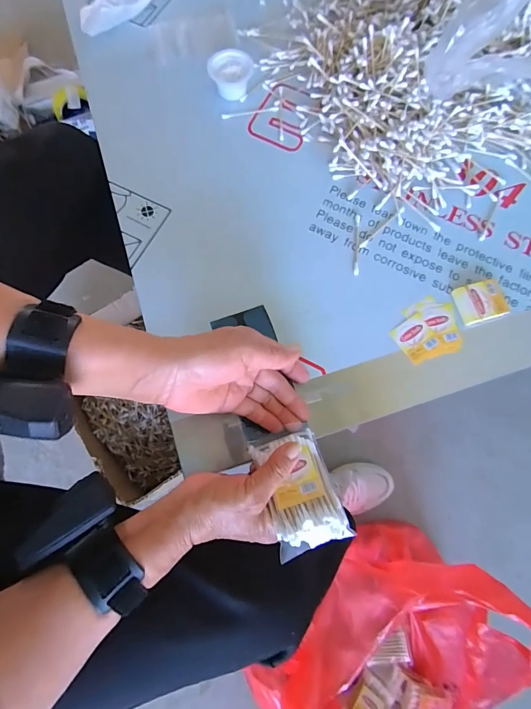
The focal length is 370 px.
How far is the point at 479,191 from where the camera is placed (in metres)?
0.431

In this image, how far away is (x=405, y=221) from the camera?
420mm

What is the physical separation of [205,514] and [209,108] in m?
0.464

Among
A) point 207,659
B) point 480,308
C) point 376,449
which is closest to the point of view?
point 207,659

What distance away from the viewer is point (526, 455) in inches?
32.83

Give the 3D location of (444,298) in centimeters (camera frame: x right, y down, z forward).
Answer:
(19.2, -6.1, 39.8)

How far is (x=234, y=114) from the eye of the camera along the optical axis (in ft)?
1.488

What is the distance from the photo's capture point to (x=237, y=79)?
444mm

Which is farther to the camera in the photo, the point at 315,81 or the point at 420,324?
the point at 315,81

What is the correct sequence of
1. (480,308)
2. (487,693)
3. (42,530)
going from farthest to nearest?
1. (487,693)
2. (480,308)
3. (42,530)

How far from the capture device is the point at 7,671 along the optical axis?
0.216 metres

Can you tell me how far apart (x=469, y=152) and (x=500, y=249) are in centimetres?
12.8

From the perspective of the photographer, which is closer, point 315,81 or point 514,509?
point 315,81

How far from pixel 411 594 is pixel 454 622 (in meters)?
0.172

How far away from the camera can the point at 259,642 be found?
302 mm

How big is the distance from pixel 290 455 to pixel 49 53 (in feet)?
4.766

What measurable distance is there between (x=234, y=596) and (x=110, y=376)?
0.659 ft

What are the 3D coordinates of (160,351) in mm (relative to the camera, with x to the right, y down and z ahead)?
(-77, -3, 269)

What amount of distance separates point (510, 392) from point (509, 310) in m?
0.564

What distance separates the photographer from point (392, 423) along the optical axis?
2.657ft

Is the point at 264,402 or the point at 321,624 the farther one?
the point at 321,624

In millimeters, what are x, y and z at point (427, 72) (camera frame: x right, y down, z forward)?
(178, -311, 407)

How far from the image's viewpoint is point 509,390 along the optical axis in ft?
2.781
